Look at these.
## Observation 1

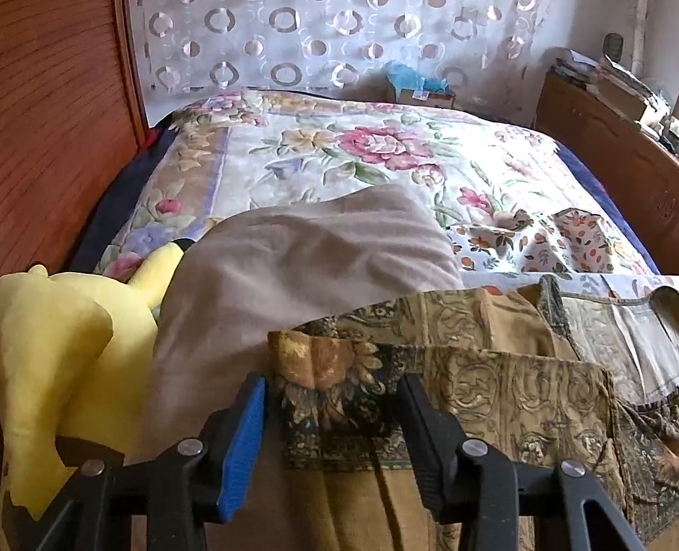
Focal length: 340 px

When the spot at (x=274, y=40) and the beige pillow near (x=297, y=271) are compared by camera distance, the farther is the spot at (x=274, y=40).
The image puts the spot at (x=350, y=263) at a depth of 154 mm.
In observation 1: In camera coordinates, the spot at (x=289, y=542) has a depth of 80 mm.
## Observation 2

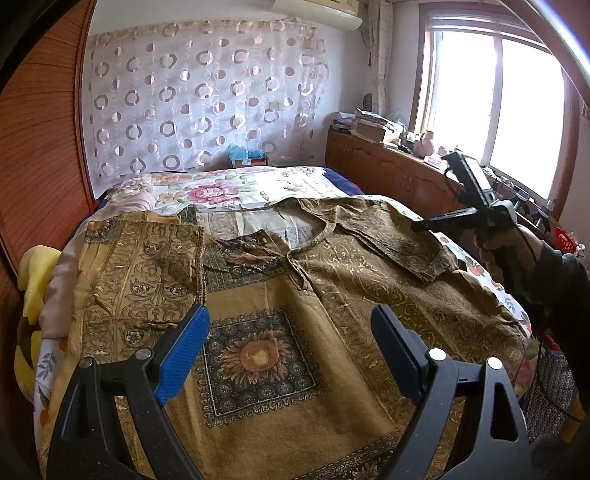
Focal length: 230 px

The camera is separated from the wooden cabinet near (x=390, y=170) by 1578 mm.
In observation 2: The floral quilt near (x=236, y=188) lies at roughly 1161 mm from the camera.
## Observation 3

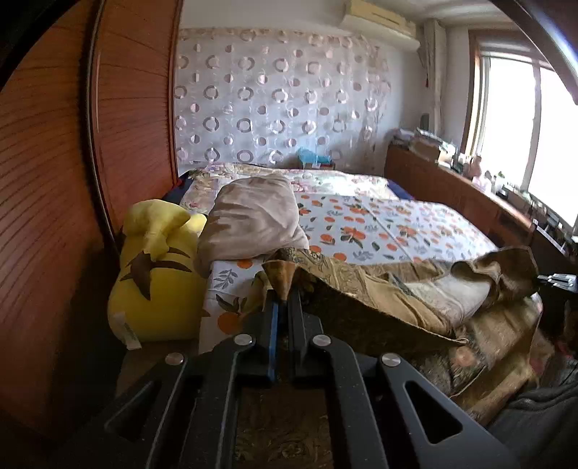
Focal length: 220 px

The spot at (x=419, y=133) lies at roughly 1625 mm from the camera.
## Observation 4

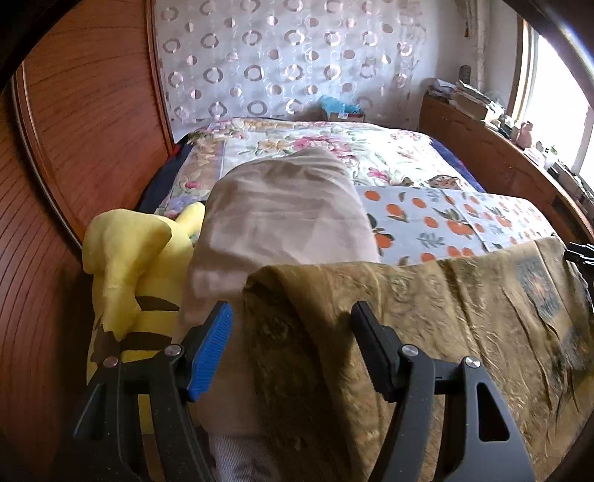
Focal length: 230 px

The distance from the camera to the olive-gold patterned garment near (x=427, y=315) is 123 mm.
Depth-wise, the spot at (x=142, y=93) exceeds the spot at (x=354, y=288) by 467 mm.
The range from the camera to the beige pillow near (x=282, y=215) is 176 mm.
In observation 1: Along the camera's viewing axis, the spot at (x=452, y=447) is 73 mm out.
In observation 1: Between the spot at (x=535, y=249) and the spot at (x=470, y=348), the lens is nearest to the spot at (x=470, y=348).
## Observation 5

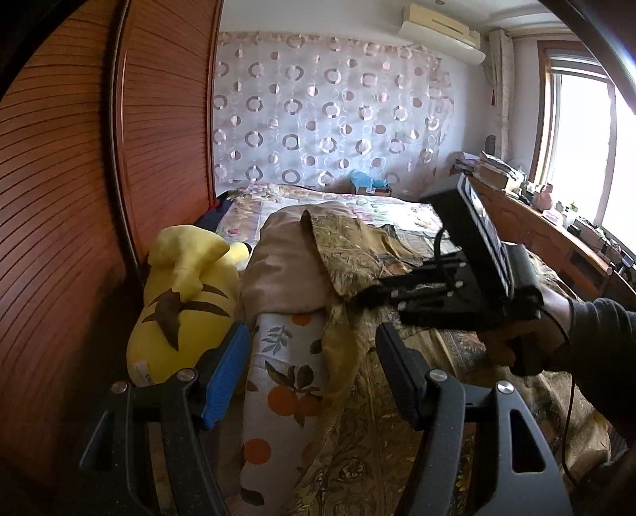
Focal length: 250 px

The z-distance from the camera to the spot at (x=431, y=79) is 1538 mm.
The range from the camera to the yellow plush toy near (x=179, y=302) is 350 mm.
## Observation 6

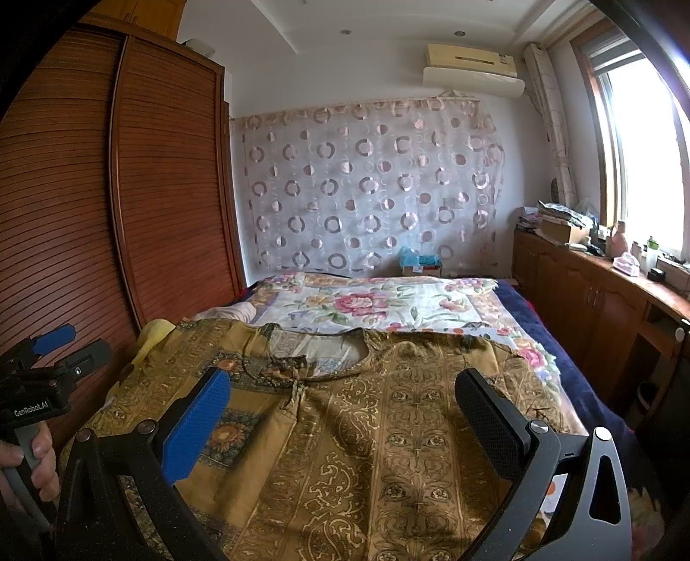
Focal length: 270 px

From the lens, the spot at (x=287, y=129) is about 1941 mm away.
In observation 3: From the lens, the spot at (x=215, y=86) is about 1618 mm away.
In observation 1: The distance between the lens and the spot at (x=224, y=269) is 154 mm.
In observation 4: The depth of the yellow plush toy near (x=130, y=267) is 241 mm.
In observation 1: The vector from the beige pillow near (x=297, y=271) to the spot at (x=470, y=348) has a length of 81 mm.
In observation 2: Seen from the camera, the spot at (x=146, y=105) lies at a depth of 1354 mm.
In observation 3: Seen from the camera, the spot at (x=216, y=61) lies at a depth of 1466 mm.
